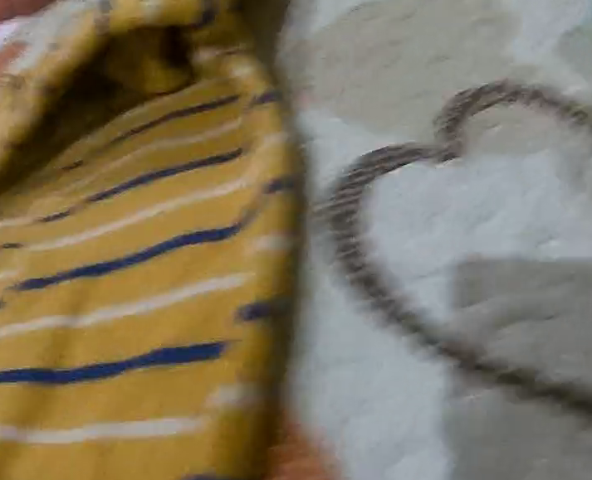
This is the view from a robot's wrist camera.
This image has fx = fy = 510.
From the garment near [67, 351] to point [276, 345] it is 7.1 centimetres.
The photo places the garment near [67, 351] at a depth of 14.5 centimetres.
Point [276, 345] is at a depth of 12.0 centimetres.
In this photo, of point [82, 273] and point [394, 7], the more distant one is point [394, 7].
